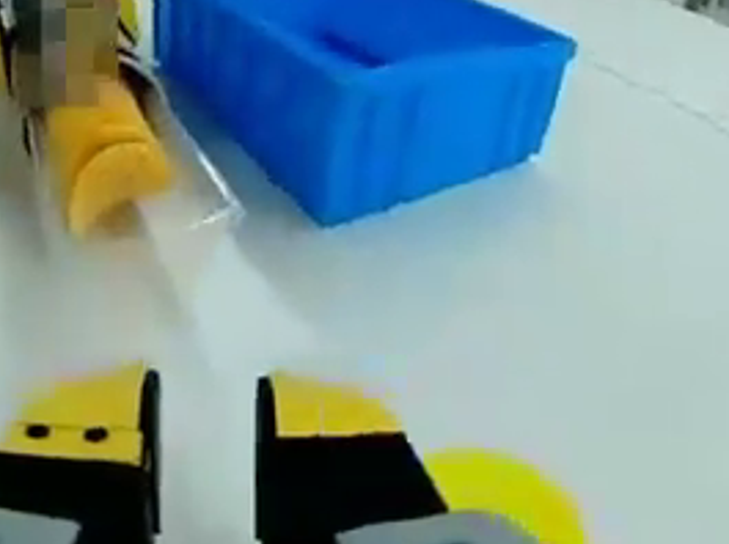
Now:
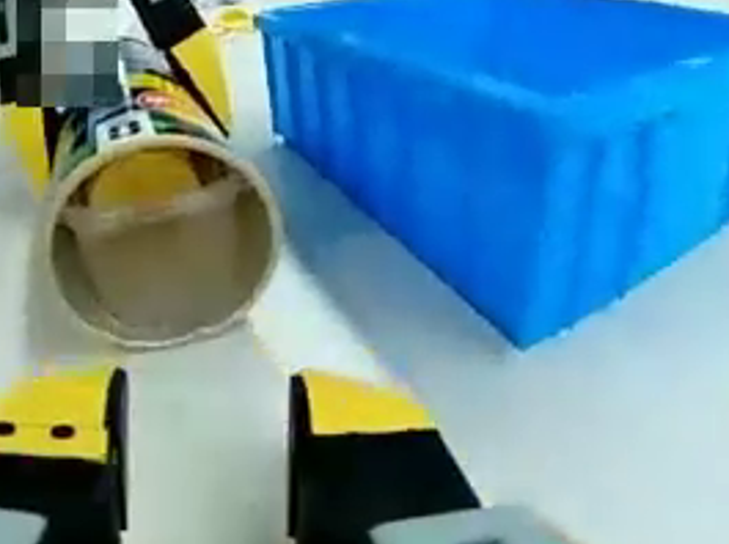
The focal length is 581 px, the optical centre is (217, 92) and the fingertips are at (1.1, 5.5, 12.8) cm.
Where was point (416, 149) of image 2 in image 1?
[256, 81]
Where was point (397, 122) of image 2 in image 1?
[244, 58]
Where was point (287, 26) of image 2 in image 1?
out of view
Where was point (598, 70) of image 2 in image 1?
[407, 44]
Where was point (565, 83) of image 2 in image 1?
[378, 50]
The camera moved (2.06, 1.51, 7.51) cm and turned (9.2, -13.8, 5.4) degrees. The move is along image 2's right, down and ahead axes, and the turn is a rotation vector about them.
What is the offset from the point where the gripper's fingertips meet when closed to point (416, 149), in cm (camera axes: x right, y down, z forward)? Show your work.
Match in image 1: (256, 81)
Lens distortion: too large to triangulate
Estimated depth ≈ 17.9 cm
Right of the camera ≈ 6.4 cm
Down from the camera ≈ 1.9 cm
Offset = (right, down, depth) - fingertips = (6.4, 1.9, 17.9) - (1.1, 5.5, 12.8) = (5.3, -3.6, 5.1) cm
Between the fingers? no
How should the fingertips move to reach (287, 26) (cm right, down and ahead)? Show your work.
Match in image 1: out of view, so can't triangulate
Estimated depth ≈ 27.0 cm
Right of the camera = (x - centre x) * depth / focal length = (287 - 217) * 27.0 / 581 = 3.3 cm
Down from the camera = (y - centre y) * depth / focal length = (26 - 92) * 27.0 / 581 = -3.1 cm
Offset = (right, down, depth) - fingertips = (3.3, -3.1, 27.0) - (1.1, 5.5, 12.8) = (2.2, -8.6, 14.2) cm
Between the fingers? no
